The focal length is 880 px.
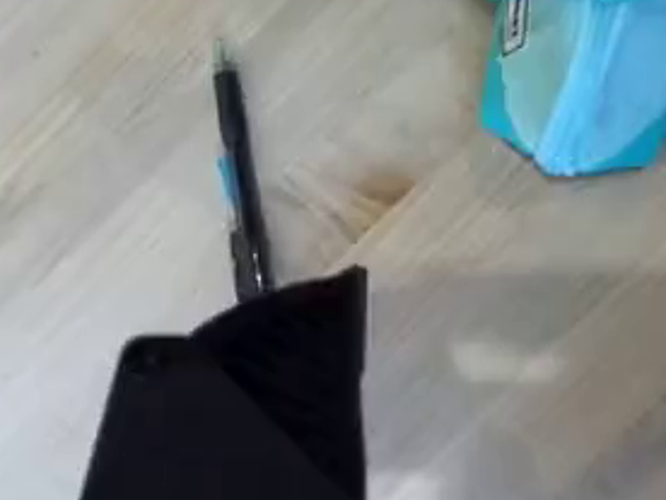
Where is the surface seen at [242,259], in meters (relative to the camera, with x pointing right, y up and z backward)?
(-0.040, -0.004, -0.396)

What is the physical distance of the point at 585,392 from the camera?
36.7 cm

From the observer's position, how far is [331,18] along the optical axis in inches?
16.10

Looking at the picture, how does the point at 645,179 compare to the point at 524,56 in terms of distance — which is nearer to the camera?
the point at 524,56

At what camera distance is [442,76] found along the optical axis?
0.395m

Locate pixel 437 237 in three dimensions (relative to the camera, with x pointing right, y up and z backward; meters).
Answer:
(0.047, 0.005, -0.387)

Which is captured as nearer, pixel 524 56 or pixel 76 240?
pixel 524 56

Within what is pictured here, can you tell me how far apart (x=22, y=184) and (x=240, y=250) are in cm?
11.5

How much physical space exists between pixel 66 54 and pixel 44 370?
0.152 meters

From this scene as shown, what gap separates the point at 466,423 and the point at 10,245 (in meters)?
0.230

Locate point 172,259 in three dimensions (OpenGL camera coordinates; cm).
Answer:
(-7.3, -0.4, -40.9)

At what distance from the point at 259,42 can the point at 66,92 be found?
9.8cm

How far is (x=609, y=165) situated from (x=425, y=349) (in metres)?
0.110

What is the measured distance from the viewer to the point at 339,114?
40.2cm

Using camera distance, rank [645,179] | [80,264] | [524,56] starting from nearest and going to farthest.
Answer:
[524,56]
[645,179]
[80,264]

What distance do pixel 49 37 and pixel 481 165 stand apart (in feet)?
0.721

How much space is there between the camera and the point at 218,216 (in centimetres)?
40.7

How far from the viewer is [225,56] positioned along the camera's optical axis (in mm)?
416

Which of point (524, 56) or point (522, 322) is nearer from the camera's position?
point (524, 56)

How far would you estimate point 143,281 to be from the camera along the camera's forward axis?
16.15 inches

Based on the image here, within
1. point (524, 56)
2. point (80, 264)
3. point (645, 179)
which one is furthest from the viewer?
point (80, 264)

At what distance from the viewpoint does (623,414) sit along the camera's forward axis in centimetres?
36.3

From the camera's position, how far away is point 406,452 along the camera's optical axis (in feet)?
1.238
